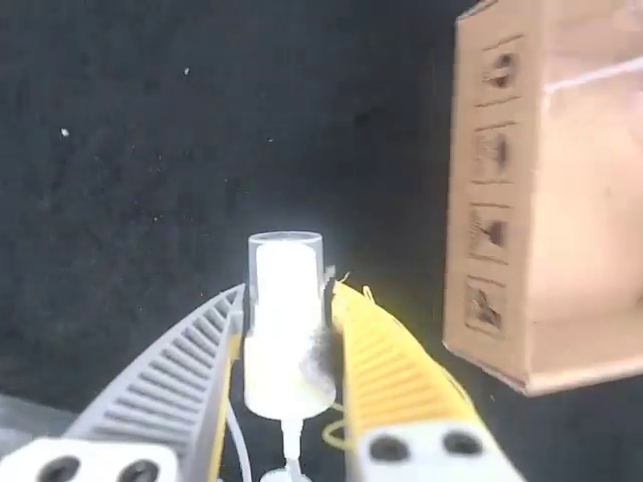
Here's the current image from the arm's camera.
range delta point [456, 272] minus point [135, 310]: 0.04 m
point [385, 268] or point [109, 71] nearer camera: point [109, 71]
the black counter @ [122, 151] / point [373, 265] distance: 0.12 m
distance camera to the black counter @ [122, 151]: 0.17 m
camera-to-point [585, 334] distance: 0.23 m
